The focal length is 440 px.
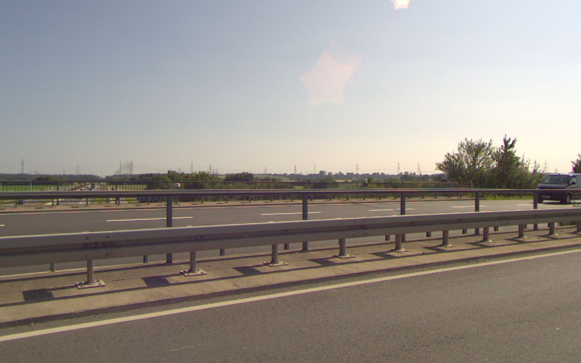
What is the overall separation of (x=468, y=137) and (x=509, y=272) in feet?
124

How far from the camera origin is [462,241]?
9113 millimetres

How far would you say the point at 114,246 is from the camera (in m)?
5.03

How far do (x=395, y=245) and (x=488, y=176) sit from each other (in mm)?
35284

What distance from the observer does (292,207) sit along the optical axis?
20.0m

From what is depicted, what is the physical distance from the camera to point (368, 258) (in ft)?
23.7

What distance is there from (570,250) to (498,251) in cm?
163

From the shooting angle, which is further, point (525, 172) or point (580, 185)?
point (525, 172)

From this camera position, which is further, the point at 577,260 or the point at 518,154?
the point at 518,154

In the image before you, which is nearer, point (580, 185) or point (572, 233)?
point (572, 233)

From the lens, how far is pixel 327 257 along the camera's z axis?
23.7 ft

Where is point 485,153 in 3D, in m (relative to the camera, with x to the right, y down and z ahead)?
(17.95, -2.49, 41.99)

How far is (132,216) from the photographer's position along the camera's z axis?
1491 centimetres

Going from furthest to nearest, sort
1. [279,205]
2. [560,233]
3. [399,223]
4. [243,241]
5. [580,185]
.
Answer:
[279,205], [580,185], [560,233], [399,223], [243,241]

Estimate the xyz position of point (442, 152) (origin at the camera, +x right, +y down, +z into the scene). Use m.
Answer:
(13.88, -2.55, 41.61)

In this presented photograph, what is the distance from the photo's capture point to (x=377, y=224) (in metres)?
7.53

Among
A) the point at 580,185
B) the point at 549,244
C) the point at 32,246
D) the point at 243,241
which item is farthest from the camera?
the point at 580,185

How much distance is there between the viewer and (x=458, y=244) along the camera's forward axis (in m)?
8.85

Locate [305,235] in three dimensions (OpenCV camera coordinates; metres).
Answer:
(0.21, 0.77, 6.59)

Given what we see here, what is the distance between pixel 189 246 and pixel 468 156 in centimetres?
4056

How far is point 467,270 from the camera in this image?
6922mm

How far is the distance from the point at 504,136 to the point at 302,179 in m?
24.3

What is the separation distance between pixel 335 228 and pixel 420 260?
157 centimetres
